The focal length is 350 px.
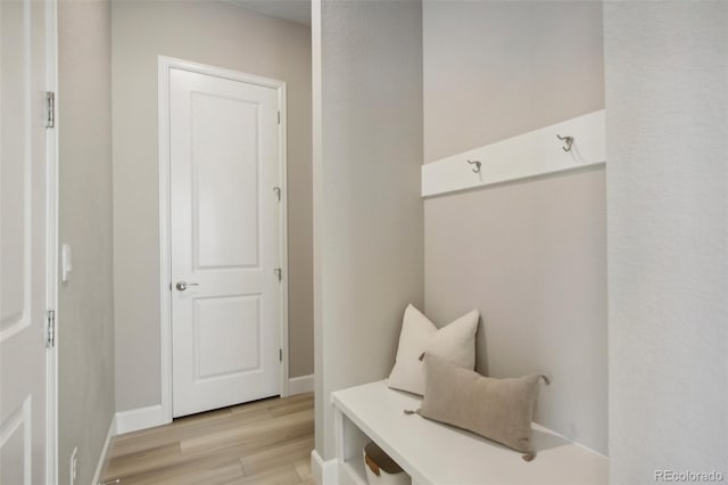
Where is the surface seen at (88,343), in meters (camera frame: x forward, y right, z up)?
(1.55, -1.20, -0.44)

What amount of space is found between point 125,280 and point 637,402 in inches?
101

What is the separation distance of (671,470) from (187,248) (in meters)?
2.53

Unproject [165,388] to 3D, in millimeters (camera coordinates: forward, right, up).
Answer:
(2322, -1301, -958)

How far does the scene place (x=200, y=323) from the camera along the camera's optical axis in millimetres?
2465

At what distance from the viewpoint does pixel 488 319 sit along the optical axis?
1604mm

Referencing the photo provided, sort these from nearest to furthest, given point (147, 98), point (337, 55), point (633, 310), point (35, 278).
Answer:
point (633, 310), point (35, 278), point (337, 55), point (147, 98)

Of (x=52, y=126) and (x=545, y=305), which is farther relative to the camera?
(x=545, y=305)

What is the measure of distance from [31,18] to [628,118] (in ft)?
4.92

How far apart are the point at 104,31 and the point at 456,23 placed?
1.93 metres

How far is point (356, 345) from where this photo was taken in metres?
1.79

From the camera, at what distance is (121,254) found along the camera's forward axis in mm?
2236

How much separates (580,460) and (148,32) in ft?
10.4

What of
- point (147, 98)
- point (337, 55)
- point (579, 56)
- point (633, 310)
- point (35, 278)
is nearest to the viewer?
point (633, 310)

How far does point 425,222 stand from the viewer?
1983 mm

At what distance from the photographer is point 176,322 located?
7.83ft

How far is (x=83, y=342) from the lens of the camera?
146cm

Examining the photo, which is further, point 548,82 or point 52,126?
point 548,82

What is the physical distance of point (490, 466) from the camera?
1.14 m

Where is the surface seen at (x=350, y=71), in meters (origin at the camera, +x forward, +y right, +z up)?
(1.79, -0.07, 0.86)

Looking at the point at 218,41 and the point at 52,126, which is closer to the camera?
the point at 52,126

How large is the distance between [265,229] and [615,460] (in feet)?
7.77

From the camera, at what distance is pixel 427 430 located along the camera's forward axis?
135cm
